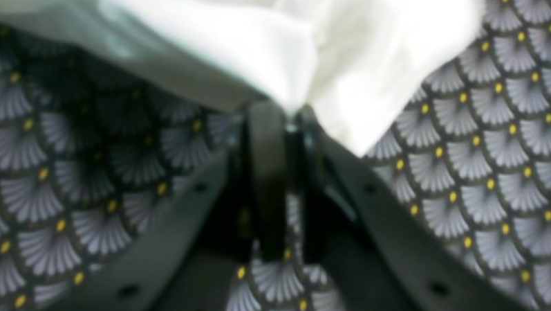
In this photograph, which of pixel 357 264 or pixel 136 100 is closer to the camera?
pixel 357 264

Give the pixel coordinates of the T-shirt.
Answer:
[232, 34]

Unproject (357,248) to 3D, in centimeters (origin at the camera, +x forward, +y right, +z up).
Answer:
(7.5, 1.7, -1.9)

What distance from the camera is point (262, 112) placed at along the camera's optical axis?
105 mm

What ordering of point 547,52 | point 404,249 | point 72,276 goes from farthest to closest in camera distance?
point 547,52 → point 72,276 → point 404,249

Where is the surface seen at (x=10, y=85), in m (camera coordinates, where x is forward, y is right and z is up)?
(0.208, -0.143, 0.038)

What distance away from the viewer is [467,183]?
0.229 metres

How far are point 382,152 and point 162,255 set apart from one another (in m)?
0.183

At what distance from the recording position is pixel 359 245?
0.243 feet

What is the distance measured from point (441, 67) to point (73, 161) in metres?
0.224

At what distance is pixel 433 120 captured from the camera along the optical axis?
23.2 cm

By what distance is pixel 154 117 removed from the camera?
213 mm

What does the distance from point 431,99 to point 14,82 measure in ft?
0.787

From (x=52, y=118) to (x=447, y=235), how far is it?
0.233 meters

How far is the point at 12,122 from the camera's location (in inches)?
8.05

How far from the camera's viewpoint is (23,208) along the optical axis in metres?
0.198

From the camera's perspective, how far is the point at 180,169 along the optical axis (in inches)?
8.25

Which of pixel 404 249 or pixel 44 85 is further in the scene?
pixel 44 85
